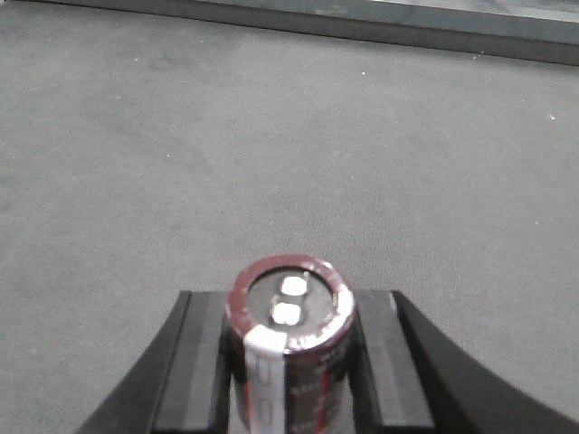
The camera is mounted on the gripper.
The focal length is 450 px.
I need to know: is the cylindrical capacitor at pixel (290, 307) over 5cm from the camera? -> yes
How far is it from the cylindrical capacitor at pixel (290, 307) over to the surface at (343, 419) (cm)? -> 21.3
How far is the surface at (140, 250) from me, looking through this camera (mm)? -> 514
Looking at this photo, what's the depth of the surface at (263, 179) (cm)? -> 60.8
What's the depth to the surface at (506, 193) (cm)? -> 60.6
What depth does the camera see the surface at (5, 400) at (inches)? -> 15.5
